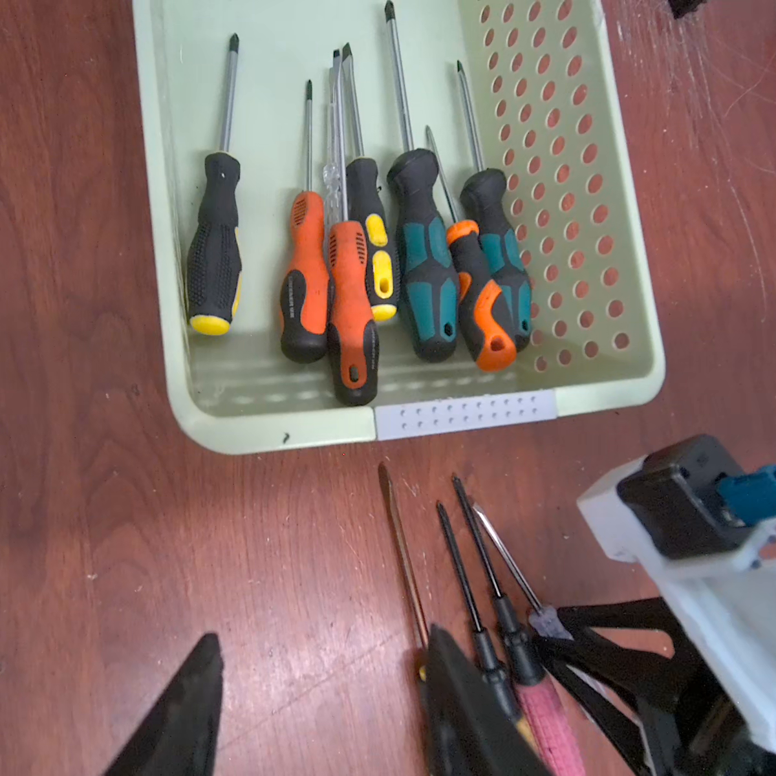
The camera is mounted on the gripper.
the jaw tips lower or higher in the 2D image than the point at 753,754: Higher.
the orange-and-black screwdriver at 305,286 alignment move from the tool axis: Left: 1.2 centimetres and up: 3.6 centimetres.
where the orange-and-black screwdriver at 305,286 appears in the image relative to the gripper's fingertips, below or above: Above.
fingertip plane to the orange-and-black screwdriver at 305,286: 15.0 centimetres.
